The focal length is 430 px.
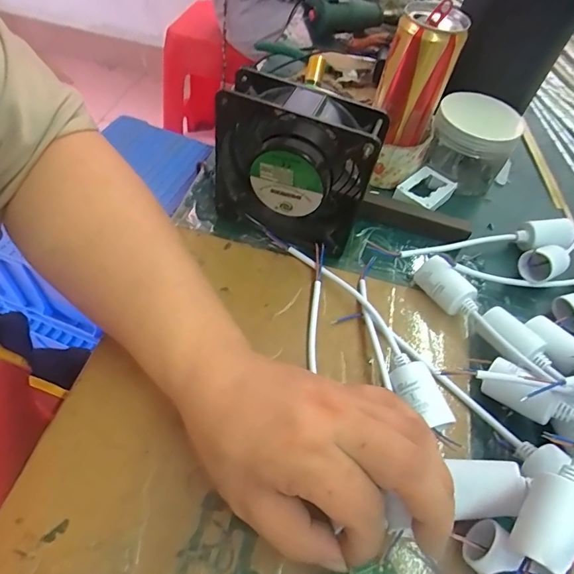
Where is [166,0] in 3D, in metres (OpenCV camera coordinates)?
(-0.418, -0.994, 1.487)

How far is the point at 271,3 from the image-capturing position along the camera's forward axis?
101.6 centimetres

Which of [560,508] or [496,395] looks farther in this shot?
[496,395]

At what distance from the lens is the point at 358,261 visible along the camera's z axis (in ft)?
1.231

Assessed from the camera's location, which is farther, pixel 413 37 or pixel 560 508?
pixel 413 37

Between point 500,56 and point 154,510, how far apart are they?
3.004 feet

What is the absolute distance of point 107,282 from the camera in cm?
26.6

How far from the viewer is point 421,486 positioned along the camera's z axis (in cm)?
19.0

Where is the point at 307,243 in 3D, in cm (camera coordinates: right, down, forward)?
(1.7, -3.8, 37.0)

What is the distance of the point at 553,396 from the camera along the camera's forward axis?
272 millimetres

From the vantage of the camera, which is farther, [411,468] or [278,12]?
[278,12]

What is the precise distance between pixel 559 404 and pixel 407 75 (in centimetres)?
29.4

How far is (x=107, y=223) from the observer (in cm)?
27.3

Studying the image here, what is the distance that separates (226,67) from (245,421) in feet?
3.795

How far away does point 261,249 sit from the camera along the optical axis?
36.7 centimetres

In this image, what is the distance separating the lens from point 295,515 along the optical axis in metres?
0.209

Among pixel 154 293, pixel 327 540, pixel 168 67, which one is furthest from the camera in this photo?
pixel 168 67

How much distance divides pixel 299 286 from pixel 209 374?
0.459ft

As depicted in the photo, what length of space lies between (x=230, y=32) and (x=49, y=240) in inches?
40.42

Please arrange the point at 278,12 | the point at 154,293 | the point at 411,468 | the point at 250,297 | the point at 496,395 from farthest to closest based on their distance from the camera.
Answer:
the point at 278,12, the point at 250,297, the point at 496,395, the point at 154,293, the point at 411,468

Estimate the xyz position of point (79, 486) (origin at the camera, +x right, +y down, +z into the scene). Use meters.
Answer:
(-0.118, 0.113, 0.243)

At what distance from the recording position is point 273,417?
0.201m

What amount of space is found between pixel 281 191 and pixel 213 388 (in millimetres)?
178
